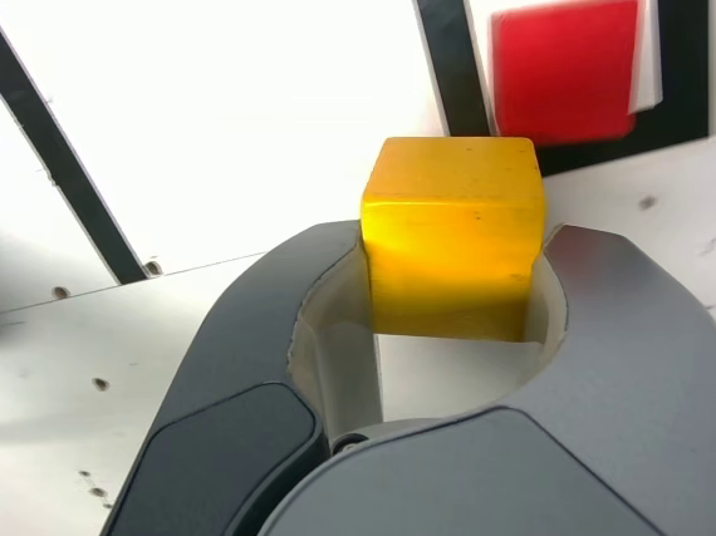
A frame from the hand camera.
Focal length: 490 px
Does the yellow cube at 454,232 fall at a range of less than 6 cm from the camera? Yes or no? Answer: No.
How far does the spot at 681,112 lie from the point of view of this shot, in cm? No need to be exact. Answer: 18 cm.
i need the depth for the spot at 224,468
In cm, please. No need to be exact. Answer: 6 cm.
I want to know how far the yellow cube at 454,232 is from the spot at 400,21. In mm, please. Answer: 118 mm.
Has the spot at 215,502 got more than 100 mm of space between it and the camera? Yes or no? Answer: No.
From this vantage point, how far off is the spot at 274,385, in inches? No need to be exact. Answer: 3 in.
